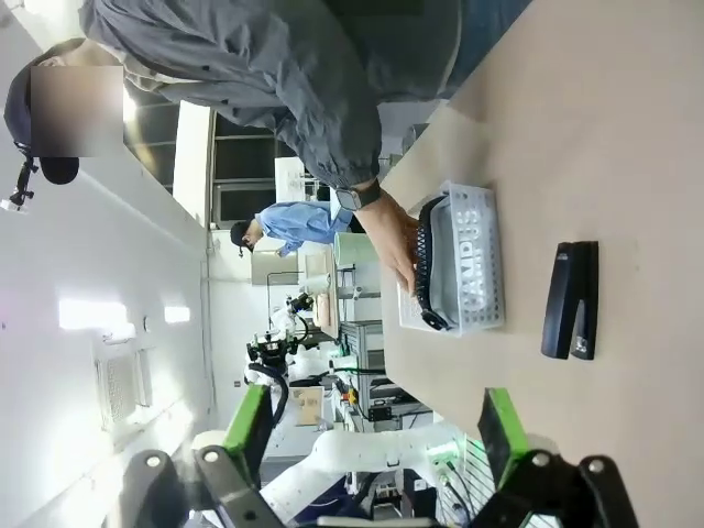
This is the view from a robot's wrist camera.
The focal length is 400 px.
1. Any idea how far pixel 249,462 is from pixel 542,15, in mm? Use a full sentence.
Between pixel 249,462 and pixel 542,15, the distance is 477 millimetres.
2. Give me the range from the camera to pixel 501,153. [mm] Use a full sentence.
The distance between the lens and pixel 501,153 is 523 millimetres.
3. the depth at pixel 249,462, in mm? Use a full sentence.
Pixel 249,462 sits 112 millimetres from the camera.
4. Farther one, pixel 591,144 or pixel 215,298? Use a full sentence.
In this photo, of pixel 591,144 and pixel 215,298, the more distant one is pixel 215,298.
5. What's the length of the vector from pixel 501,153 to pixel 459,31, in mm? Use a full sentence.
The 3D distance between pixel 501,153 and pixel 459,31 comes to 226 millimetres.
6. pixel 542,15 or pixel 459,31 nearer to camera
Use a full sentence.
Of pixel 542,15 and pixel 459,31, the camera is closer to pixel 542,15.
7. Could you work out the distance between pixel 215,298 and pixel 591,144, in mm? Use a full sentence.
The vector from pixel 215,298 to pixel 591,144 has a length of 5454 millimetres.
